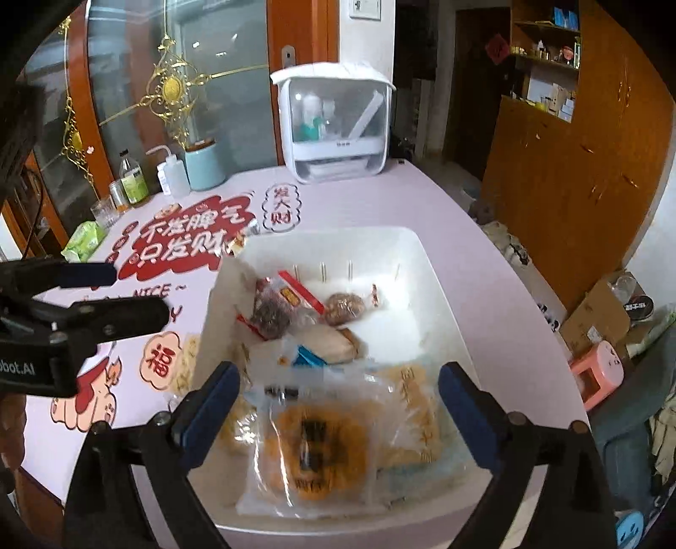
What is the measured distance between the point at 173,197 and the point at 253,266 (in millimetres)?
536

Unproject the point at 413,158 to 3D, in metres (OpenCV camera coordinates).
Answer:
(0.956, -1.681, 2.890)

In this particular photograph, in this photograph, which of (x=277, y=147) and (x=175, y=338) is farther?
(x=277, y=147)

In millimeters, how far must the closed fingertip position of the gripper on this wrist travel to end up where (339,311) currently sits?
188

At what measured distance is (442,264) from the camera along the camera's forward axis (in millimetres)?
419

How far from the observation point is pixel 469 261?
16.74 inches

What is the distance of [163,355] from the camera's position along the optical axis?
11.75 inches

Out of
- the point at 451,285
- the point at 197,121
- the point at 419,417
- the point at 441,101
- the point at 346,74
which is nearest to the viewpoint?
the point at 419,417

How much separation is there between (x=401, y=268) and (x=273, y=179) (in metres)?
0.48

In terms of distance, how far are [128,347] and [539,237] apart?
7.063 ft

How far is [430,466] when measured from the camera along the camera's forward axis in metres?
0.18

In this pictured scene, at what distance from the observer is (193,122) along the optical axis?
574 millimetres

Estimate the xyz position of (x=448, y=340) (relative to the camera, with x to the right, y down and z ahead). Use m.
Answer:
(0.110, 0.050, 0.241)

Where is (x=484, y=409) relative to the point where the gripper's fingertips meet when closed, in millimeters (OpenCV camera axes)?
(50, 5, -55)

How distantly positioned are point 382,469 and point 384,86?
71.1 cm

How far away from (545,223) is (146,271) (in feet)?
6.87

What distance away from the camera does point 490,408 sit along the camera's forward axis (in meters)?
0.07

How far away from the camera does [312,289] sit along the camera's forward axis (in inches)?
14.77

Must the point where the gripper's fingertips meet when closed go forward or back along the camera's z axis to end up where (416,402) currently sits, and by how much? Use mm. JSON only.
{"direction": "forward", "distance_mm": 98}

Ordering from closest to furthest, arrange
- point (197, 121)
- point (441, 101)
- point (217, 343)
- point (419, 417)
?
point (419, 417) < point (217, 343) < point (197, 121) < point (441, 101)

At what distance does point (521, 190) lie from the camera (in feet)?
4.87

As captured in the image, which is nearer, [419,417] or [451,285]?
[419,417]

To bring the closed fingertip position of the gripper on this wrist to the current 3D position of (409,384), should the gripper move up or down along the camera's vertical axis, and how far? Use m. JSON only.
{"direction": "down", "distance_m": 0.059}

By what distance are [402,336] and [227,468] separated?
0.26 meters

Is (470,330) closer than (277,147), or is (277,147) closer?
(470,330)

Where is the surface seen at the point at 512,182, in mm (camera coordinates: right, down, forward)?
(1358, -852, 1558)

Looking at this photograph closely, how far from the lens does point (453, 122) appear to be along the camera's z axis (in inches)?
98.37
